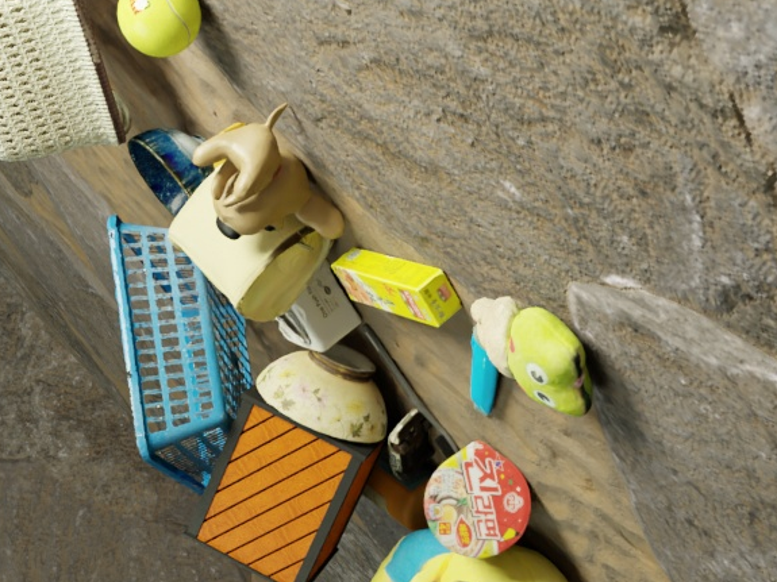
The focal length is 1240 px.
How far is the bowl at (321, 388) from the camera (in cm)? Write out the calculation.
Endpoints: (260, 372), (386, 436)
Real size ≈ 14.4 cm
Apparent size = sqrt((386 - 260)^2 + (436 - 372)^2) = 141 px
Depth = focal length * real size / apparent size = 1240 * 14.4 / 141 = 126.6 cm
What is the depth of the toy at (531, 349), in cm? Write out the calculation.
Endpoints: (471, 375), (590, 376)
Real size ≈ 8.7 cm
Apparent size = sqrt((590 - 471)^2 + (376 - 375)^2) = 119 px
Depth = focal length * real size / apparent size = 1240 * 8.7 / 119 = 90.7 cm
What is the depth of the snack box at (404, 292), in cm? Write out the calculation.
Endpoints: (331, 265), (462, 307)
Real size ≈ 11.6 cm
Apparent size = sqrt((462 - 331)^2 + (307 - 265)^2) = 138 px
Depth = focal length * real size / apparent size = 1240 * 11.6 / 138 = 104.2 cm
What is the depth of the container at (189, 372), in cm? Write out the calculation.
Endpoints: (161, 228), (198, 493)
Real size ≈ 30.1 cm
Apparent size = sqrt((198 - 161)^2 + (493 - 228)^2) = 268 px
Depth = focal length * real size / apparent size = 1240 * 30.1 / 268 = 139.3 cm
